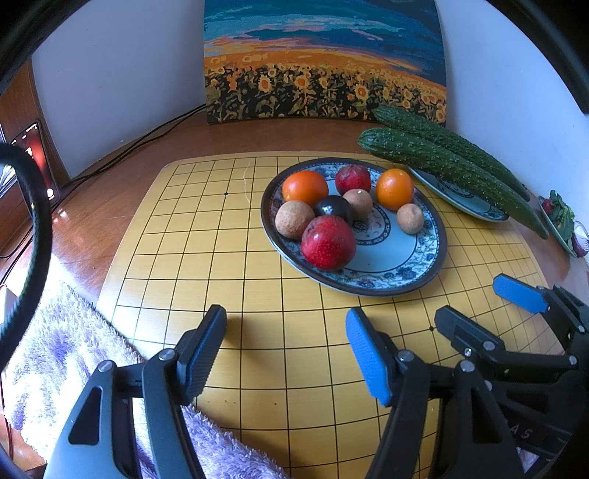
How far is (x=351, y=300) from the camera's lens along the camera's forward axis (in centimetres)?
13.2

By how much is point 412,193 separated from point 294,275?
0.116 m

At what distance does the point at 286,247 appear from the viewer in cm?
14.0

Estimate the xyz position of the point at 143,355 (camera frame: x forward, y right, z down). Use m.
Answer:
(0.105, -0.085, 0.062)

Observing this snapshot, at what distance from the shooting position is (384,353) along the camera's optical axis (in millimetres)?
73

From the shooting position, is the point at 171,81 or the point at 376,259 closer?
the point at 376,259

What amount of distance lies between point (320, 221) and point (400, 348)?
87 mm

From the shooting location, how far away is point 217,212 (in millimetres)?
180

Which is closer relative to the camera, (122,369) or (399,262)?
(122,369)

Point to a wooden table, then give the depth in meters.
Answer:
[295,136], 0.283 meters

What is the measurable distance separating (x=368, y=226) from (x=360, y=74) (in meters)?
0.330

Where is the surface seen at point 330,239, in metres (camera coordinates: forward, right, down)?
(0.115, 0.023, -0.006)

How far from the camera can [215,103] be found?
1.014ft

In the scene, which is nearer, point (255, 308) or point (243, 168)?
point (255, 308)

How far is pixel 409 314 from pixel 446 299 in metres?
0.037

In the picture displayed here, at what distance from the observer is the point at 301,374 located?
0.104 metres

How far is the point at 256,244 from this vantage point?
15.8 cm

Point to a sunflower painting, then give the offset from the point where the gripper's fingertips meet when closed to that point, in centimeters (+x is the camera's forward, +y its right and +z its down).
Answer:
(324, 63), offset (15.3, 6.7, -35.7)

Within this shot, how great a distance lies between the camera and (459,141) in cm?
20.3
